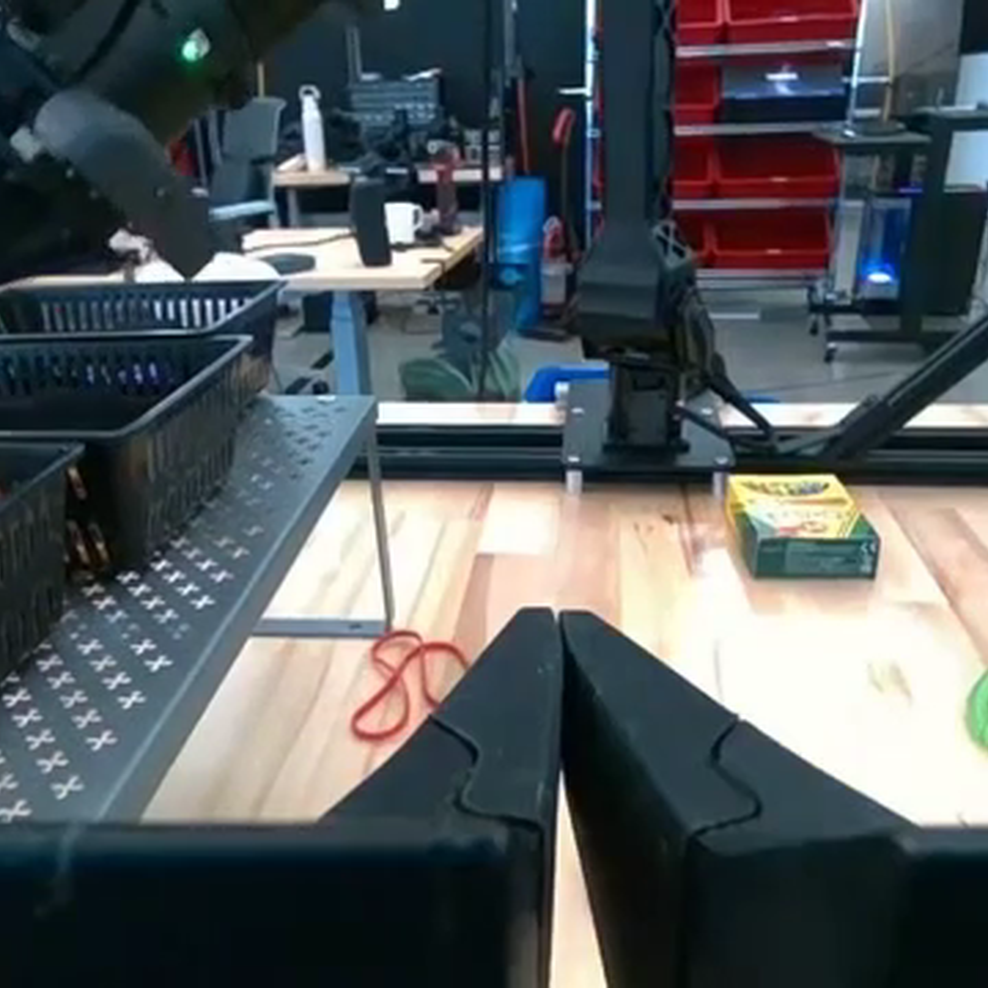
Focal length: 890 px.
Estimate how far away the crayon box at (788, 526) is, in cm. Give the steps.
Physical size ≈ 8.0 cm
Endpoints: (734, 526), (871, 526)
Apparent size = 871 - 734 = 137 px
Depth = focal length · physical size / apparent size = 890 · 8.0 / 137 = 52.0 cm
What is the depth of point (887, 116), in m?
3.525
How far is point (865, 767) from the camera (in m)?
0.386
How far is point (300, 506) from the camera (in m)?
0.332
